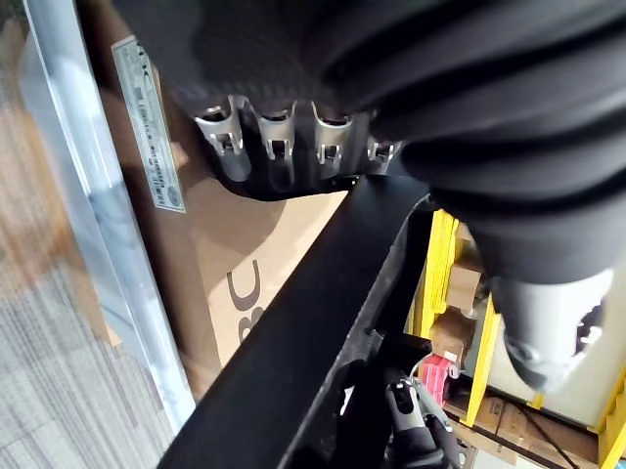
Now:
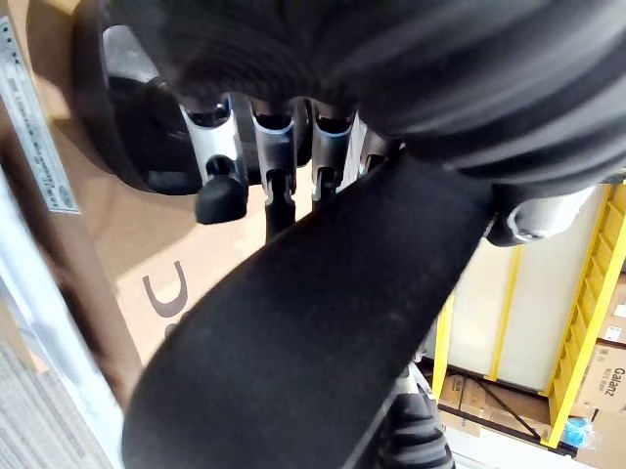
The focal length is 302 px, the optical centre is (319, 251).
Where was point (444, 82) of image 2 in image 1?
on the gripper
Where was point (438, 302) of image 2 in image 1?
moved
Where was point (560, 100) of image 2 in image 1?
on the gripper
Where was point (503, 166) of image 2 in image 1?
on the gripper
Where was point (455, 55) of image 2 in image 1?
on the gripper
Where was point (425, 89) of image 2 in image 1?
on the gripper
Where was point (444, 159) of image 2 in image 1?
on the gripper
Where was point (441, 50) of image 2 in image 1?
on the gripper
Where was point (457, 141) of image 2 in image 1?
on the gripper
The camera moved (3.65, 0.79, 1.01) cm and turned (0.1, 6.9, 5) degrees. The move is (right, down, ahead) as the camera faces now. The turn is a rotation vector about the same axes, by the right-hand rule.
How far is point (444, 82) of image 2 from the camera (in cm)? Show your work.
Same point in image 1: it moves with the camera, so can't triangulate
Depth: about 5.5 cm
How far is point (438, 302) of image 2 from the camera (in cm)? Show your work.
Same point in image 1: it moved, so can't triangulate
Depth: about 7.3 cm
